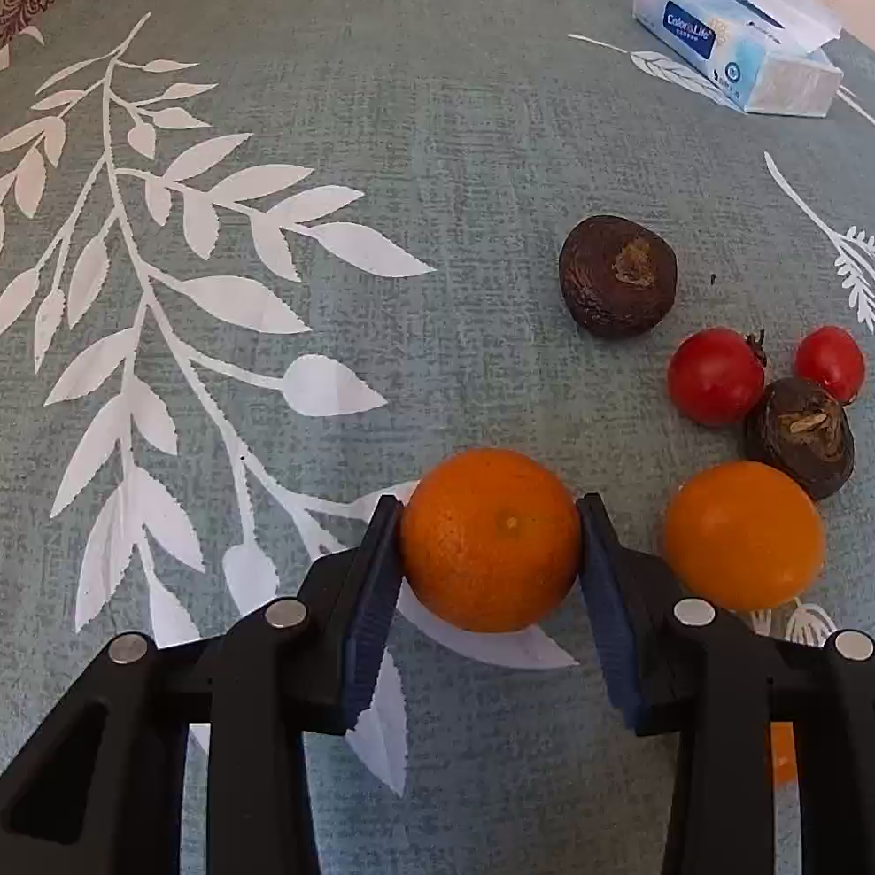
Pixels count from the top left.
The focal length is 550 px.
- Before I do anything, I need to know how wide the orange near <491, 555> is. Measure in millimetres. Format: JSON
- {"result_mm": 36}
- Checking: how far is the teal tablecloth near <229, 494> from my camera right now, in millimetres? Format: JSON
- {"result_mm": 123}
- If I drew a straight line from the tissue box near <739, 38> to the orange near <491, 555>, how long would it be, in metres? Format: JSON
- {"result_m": 0.294}
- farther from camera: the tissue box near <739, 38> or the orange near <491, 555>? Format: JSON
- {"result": "tissue box"}
